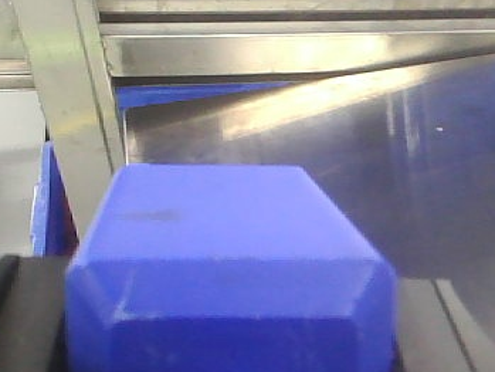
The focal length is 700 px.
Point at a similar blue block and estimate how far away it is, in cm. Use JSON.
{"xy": [231, 303], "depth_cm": 7.8}
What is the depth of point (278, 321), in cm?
7.7
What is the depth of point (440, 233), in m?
0.47
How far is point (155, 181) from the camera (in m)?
0.12
